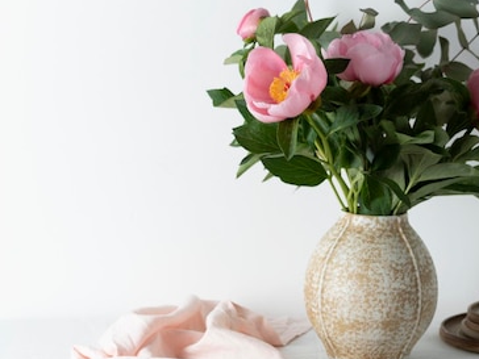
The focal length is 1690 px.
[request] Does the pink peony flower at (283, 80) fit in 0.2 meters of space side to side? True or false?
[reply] True
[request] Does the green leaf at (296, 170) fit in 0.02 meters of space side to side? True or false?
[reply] False
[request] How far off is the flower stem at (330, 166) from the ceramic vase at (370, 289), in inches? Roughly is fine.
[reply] 7
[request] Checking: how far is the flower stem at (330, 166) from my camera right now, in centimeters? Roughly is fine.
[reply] 237
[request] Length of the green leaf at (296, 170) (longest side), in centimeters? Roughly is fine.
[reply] 9
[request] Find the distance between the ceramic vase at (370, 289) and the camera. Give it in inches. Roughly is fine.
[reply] 94
